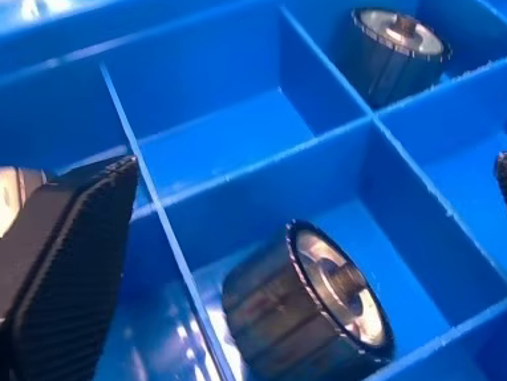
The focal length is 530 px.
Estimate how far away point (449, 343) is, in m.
0.103
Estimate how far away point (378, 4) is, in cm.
17.4
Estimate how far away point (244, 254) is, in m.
0.148
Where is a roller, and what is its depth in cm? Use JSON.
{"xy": [303, 305], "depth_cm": 11.2}
